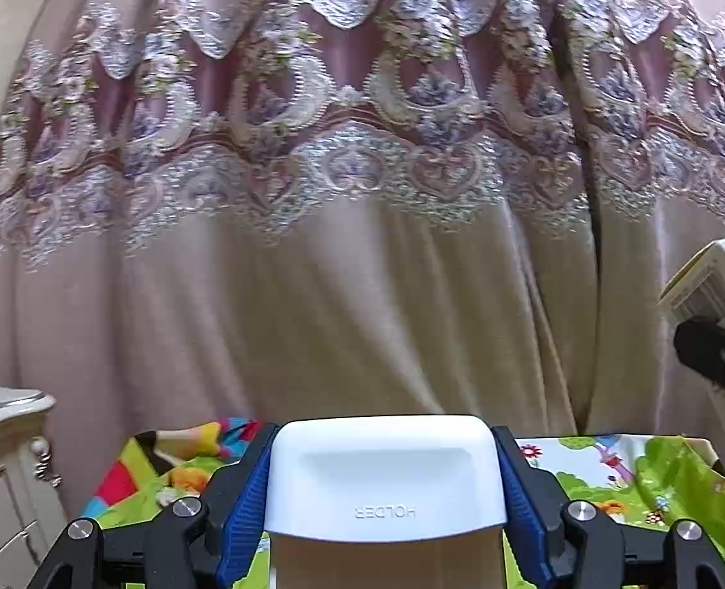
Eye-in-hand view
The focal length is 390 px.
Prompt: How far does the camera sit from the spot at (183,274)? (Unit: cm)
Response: 67.3 centimeters

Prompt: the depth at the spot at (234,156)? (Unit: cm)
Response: 69.8 centimeters

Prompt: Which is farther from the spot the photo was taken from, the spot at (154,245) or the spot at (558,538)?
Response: the spot at (154,245)

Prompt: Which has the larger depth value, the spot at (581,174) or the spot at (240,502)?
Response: the spot at (581,174)

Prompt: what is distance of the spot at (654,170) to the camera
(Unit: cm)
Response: 58.0 centimeters

